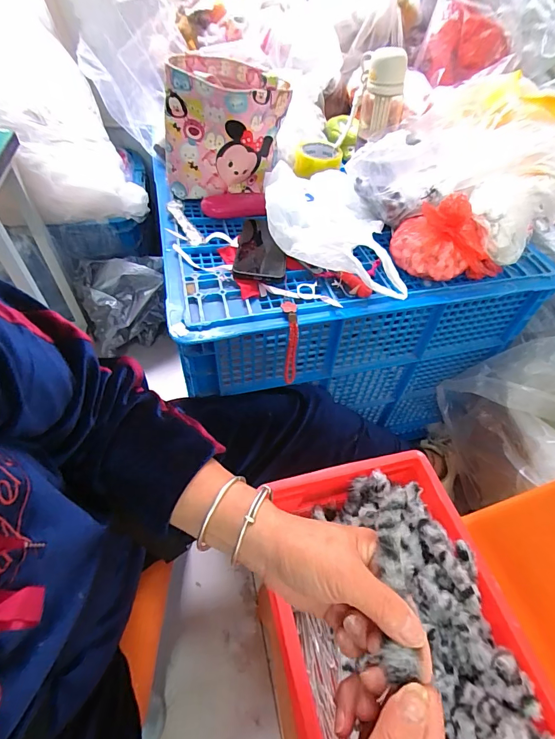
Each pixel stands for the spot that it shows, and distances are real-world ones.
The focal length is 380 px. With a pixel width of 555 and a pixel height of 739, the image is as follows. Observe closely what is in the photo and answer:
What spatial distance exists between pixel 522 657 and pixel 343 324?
0.429m

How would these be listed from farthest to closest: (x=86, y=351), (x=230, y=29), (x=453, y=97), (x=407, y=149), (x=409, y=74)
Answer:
(x=409, y=74) > (x=230, y=29) > (x=453, y=97) > (x=407, y=149) > (x=86, y=351)

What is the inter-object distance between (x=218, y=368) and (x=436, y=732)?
43.7cm

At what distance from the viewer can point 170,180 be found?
27.16 inches

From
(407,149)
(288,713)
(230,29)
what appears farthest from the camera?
(230,29)

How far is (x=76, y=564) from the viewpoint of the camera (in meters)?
0.313

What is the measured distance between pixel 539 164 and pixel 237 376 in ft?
1.860

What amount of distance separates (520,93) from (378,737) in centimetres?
82.7

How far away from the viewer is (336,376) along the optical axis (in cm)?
66.8

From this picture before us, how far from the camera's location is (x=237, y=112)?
22.68 inches

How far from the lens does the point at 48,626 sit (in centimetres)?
28.1

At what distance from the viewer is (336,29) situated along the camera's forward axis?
0.792 metres

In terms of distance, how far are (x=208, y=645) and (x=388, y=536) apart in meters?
0.625

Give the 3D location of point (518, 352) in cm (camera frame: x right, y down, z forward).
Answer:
(44.0, -3.5, 67.5)

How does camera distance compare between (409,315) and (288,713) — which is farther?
(288,713)

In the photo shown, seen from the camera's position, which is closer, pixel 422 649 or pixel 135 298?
pixel 422 649

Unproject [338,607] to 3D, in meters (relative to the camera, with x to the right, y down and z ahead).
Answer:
(0.046, 0.178, 0.299)

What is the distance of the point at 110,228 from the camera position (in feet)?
3.115

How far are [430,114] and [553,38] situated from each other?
1.741 ft

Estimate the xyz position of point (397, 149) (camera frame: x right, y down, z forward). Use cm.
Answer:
(17.8, -32.8, 53.1)

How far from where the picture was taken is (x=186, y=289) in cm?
54.1

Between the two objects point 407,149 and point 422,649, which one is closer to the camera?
point 422,649

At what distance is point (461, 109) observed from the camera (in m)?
0.615
